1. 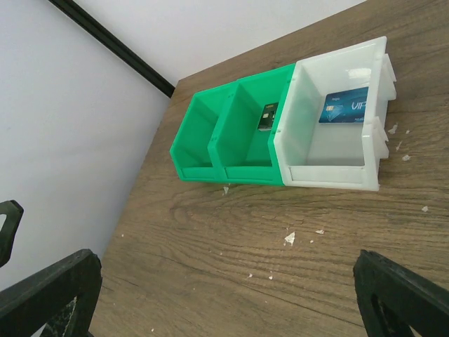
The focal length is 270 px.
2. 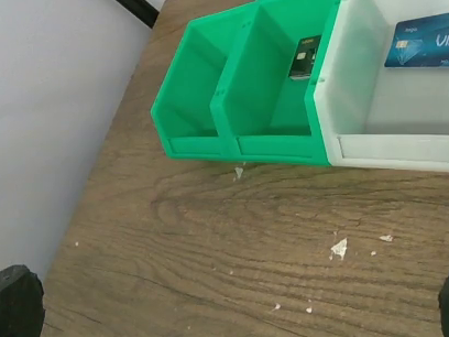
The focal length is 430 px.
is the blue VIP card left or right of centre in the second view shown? right
